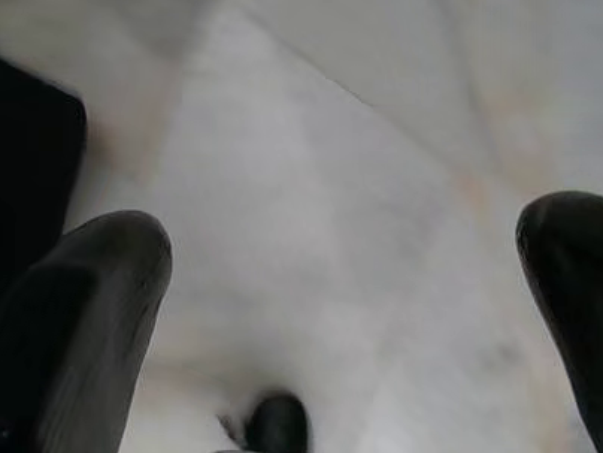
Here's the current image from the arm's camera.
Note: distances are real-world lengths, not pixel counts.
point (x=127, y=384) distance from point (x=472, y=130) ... 24 in
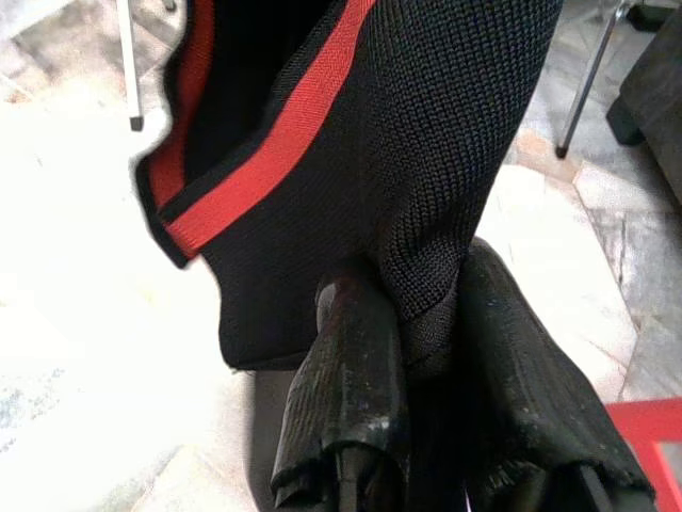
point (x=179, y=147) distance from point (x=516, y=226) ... 38 in
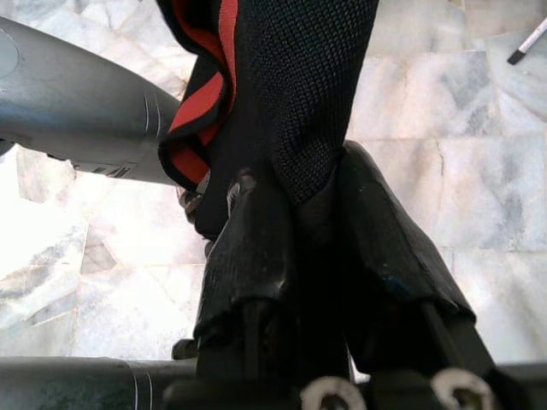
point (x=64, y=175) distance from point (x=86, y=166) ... 36 in
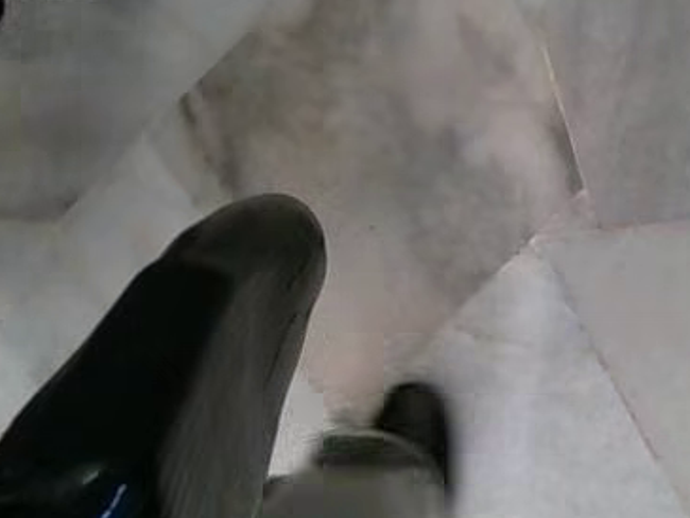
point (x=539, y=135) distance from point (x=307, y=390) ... 11 in
